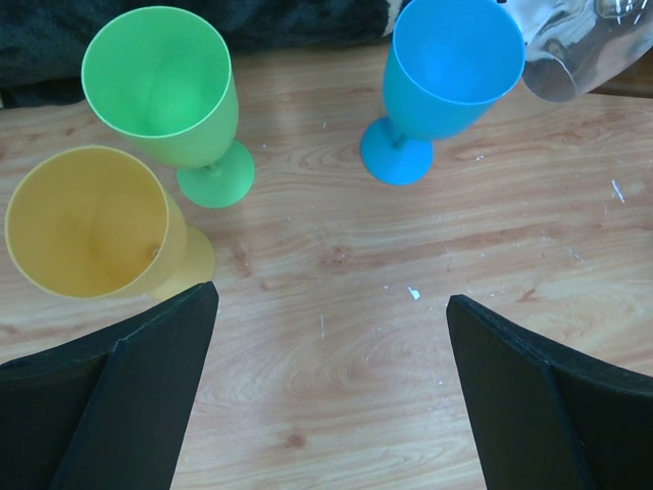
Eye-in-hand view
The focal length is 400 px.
(1) How far does the spot at (196, 431) lie from the point of view of this shot (millimeters)?
Solution: 349 mm
(2) Looking at this photo, what's the depth of the spot at (312, 177) (millimeters)?
Solution: 397 mm
(3) Does the spot at (128, 434) appear deeper in the image than the spot at (194, 206)? True or false?
Solution: false
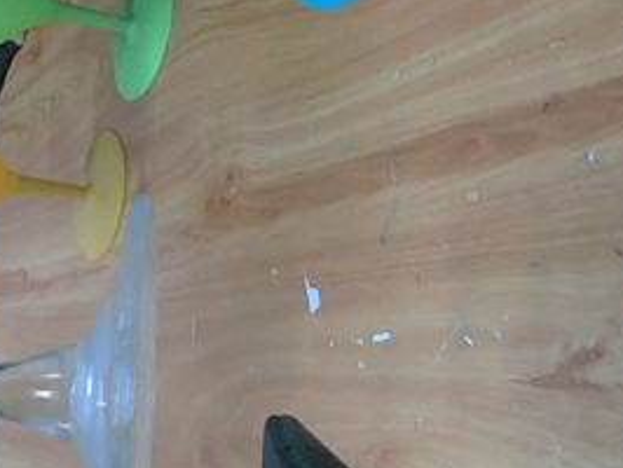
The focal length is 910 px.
(4) How far does the spot at (50, 92) lie from the point of view of this shot (millimeters)?
Solution: 621 mm
(5) Looking at this photo, what's the depth of the spot at (284, 193) (millimeters)?
Solution: 349 mm
(6) Does the spot at (29, 218) appear deeper in the image than the spot at (567, 413)? True or false?
Solution: true
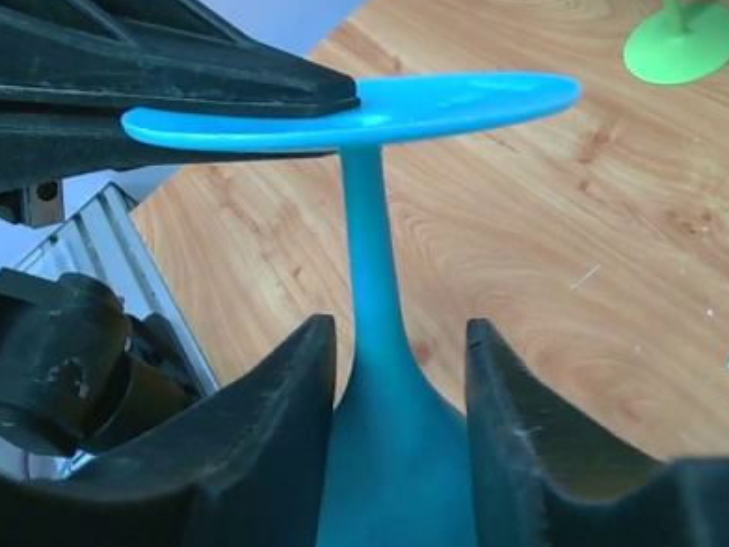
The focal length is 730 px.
(7) How far does the spot at (577, 462) lie from the point of view of this shot (millimeters)?
Solution: 76 mm
(8) Looking at this photo, what's the depth of the spot at (597, 60) (millimeters)?
Solution: 478 mm
(9) Does the spot at (305, 451) appear deeper in the image than the spot at (212, 300)? True or false?
Solution: false
